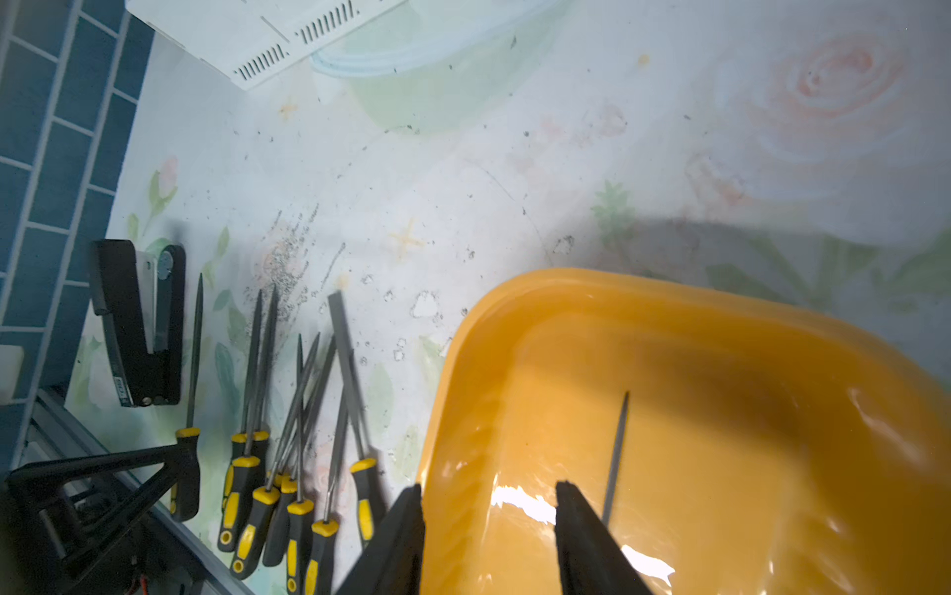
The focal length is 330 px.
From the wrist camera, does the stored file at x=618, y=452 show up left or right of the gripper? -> right
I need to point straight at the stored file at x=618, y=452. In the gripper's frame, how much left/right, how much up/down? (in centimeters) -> right 7.1, down 5.2
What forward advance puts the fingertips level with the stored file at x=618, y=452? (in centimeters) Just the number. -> 6.2
